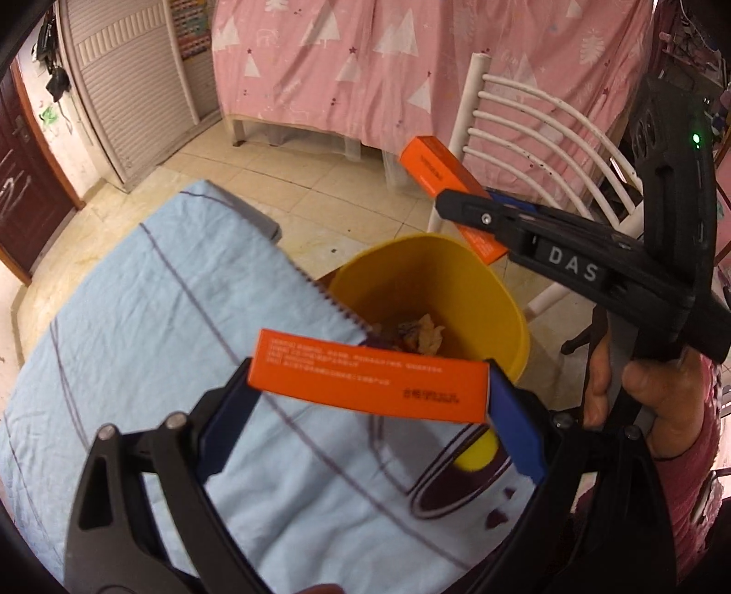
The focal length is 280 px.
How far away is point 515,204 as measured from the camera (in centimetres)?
15.2

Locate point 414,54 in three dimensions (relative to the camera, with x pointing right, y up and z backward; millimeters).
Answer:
(186, 936, -784)

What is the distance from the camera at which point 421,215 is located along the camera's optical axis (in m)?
1.259

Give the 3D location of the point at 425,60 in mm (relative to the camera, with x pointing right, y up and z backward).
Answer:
(226, 901, -780)

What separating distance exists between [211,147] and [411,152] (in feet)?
6.629

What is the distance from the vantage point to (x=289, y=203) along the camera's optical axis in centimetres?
128.0

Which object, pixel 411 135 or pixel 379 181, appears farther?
pixel 379 181

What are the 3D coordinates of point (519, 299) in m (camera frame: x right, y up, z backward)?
(0.637, -0.015, -1.051)

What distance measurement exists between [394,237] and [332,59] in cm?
87.4

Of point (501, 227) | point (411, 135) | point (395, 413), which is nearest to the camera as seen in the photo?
point (395, 413)

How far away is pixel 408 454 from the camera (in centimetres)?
14.0

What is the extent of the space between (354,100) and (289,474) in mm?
1303

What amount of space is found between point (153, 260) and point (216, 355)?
118 mm

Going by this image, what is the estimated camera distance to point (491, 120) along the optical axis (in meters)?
0.356

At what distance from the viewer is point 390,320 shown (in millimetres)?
496

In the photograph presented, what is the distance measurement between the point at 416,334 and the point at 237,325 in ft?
1.182

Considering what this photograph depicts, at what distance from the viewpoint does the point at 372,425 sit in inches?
5.77

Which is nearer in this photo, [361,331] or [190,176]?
[361,331]

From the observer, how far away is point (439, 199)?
0.158 m

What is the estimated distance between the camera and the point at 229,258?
19.9cm

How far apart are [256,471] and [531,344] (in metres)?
1.072

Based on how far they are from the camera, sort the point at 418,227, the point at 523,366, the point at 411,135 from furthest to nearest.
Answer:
the point at 418,227 > the point at 411,135 > the point at 523,366

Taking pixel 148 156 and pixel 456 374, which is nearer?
pixel 456 374
